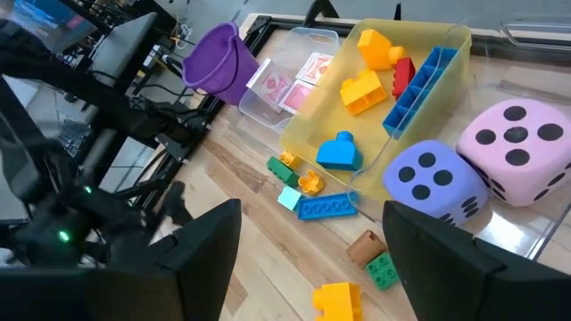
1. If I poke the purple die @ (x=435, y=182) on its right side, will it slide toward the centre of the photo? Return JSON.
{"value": "yes"}
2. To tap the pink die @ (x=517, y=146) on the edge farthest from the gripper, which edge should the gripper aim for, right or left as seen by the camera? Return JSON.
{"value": "right"}
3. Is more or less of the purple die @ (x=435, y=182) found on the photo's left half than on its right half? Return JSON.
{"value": "less"}
